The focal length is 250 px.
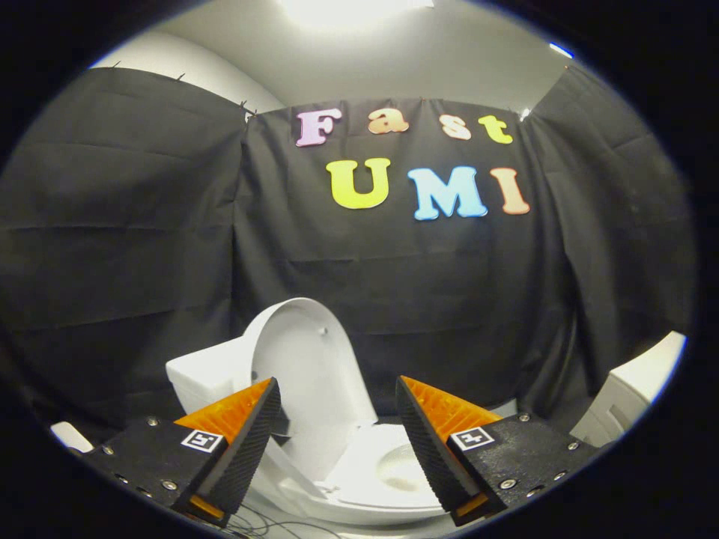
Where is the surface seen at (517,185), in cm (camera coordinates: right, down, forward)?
(91.0, -55.8, 111.1)

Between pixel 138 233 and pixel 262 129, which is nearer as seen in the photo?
pixel 138 233

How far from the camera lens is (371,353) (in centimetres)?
106.4

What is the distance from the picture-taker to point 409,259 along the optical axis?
1111 millimetres

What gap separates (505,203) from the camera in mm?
1107

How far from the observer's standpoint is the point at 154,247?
712mm

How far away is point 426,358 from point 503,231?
0.816 m

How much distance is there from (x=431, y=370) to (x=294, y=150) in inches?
60.00

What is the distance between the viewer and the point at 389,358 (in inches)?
41.53

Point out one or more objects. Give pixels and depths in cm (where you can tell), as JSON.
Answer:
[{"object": "white cistern", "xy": [204, 378], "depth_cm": 22.4}, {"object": "white fixture", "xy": [636, 389]}, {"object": "white plastic toilet lid", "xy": [305, 367]}]

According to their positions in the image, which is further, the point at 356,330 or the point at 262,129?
the point at 262,129

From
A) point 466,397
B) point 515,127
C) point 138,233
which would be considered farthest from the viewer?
point 515,127

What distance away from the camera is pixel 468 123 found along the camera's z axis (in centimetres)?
120.8

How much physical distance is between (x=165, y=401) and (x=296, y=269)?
0.922 m

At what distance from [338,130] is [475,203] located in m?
0.925

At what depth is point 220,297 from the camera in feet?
3.263

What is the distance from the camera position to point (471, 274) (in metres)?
1.076

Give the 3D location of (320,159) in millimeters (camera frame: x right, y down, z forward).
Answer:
(-203, -699, 1221)
